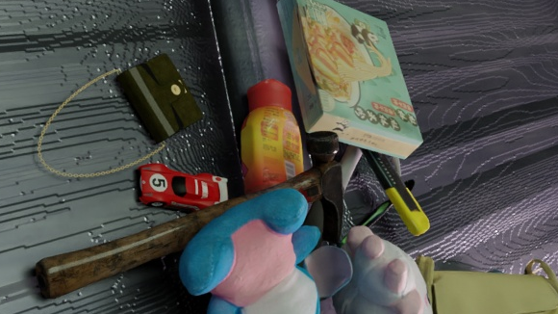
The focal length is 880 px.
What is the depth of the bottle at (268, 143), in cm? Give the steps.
Edges: (263, 80), (275, 184)
Real size ≈ 11.2 cm
Apparent size = √((275 − 263)² + (184 − 80)²) = 105 px
Depth = focal length × real size ÷ apparent size = 880 × 11.2 ÷ 105 = 93.9 cm
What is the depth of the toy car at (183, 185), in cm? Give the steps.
Edges: (138, 182), (228, 195)
Real size ≈ 8.7 cm
Apparent size = √((228 − 138)² + (195 − 182)²) = 91 px
Depth = focal length × real size ÷ apparent size = 880 × 8.7 ÷ 91 = 84.1 cm
